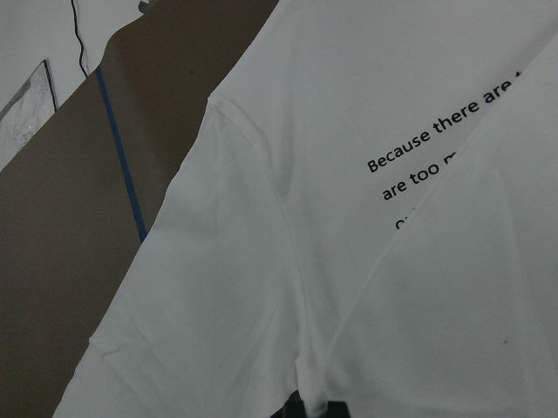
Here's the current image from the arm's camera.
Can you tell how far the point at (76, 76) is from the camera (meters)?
About 0.714 m
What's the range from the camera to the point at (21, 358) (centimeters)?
About 48.1 cm
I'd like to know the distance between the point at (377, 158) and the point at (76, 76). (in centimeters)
About 63.8 cm
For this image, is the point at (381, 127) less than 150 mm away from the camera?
No
